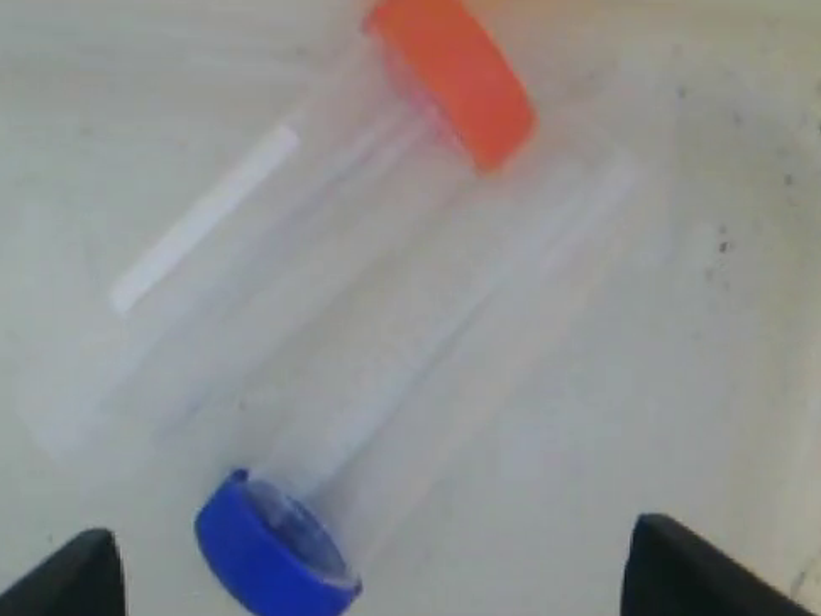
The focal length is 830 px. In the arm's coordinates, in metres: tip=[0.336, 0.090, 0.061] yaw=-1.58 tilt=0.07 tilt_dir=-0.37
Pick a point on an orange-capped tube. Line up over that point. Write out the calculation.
Orange-capped tube: at (344, 176)
Going straight down, the gripper lands at: (362, 433)
Error right in the picture ≈ -0.004 m
Error up in the picture ≈ 0.052 m
Picture right, in the arm's axes = (cos(yaw), sin(yaw)) = (cos(-1.58), sin(-1.58)) = (-0.009, -1.000)
Picture up, in the arm's axes = (-sin(yaw), cos(yaw)) = (1.000, -0.009)
Move = error right * picture right + error up * picture up = -0.004 * (-0.009, -1.000) + 0.052 * (1.000, -0.009) = (0.052, 0.004) m
New position = tip + move = (0.336, 0.090) + (0.052, 0.004) = (0.388, 0.094) m
Length of the move = sqrt(0.052^2 + 0.004^2) = 0.052 m
Lined up before moving (within 0.02 m)? 0.052 >= 0.02, so no
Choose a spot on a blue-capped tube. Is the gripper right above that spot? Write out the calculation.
Blue-capped tube: at (396, 430)
Going straight down, the gripper lands at: (362, 433)
Error right in the picture ≈ 0.008 m
Error up in the picture ≈ 0.000 m
Picture right, in the arm's axes = (cos(yaw), sin(yaw)) = (cos(-1.58), sin(-1.58)) = (-0.009, -1.000)
Picture up, in the arm's axes = (-sin(yaw), cos(yaw)) = (1.000, -0.009)
Move = error right * picture right + error up * picture up = 0.008 * (-0.009, -1.000) + 0.000 * (1.000, -0.009) = (0.000, -0.008) m
New position = tip + move = (0.336, 0.090) + (0.000, -0.008) = (0.336, 0.082) m
Length of the move = sqrt(0.000^2 + (-0.008)^2) = 0.008 m
Lined up (within 0.02 m)? 0.008 < 0.02, so yes
